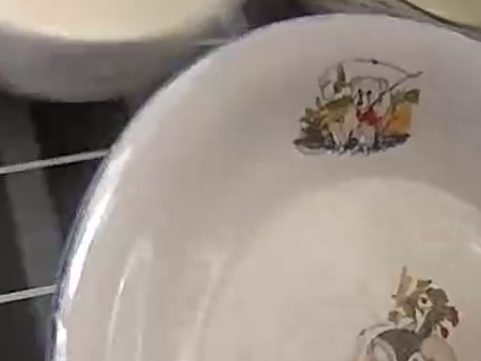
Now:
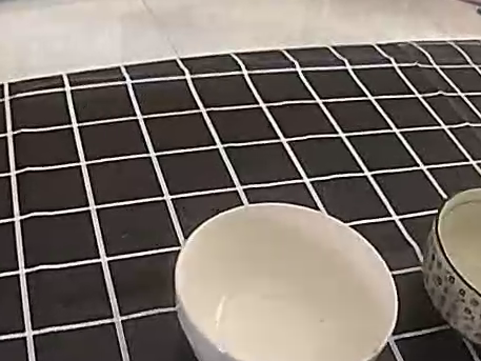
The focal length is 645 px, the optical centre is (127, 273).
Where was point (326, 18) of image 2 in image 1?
out of view
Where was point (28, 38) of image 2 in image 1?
out of view
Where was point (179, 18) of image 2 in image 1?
out of view
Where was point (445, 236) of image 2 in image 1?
out of view
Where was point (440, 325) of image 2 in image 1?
hidden
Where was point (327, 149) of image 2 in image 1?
out of view
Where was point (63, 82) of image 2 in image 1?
out of view
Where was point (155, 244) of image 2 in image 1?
out of view
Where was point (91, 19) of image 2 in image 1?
out of view
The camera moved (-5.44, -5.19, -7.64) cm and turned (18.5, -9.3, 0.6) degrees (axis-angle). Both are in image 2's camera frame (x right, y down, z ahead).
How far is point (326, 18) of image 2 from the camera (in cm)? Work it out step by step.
Same point in image 1: out of view, so can't triangulate
Estimated depth ~ 141.8 cm
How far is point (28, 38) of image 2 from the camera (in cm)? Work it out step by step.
Same point in image 1: out of view, so can't triangulate
Estimated depth ~ 134.5 cm
